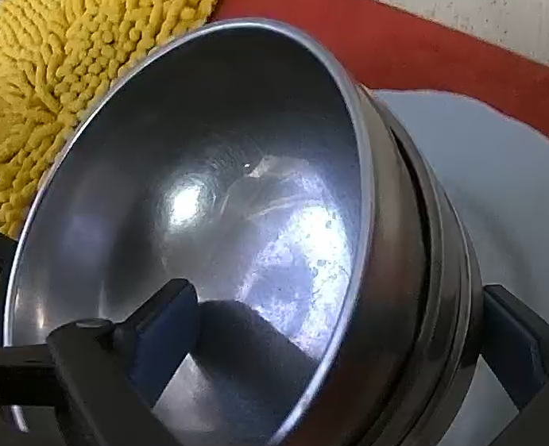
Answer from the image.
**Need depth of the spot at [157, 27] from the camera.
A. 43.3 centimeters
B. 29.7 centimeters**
B

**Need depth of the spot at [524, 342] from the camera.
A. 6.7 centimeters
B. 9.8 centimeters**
B

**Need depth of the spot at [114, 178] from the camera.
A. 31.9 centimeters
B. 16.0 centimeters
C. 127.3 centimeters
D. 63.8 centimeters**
B

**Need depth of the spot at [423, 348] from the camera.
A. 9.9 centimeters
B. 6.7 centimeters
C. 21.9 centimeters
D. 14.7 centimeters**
A

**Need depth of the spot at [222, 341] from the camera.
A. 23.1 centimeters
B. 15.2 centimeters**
B

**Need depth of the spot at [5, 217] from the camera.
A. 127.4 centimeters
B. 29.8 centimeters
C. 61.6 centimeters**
B

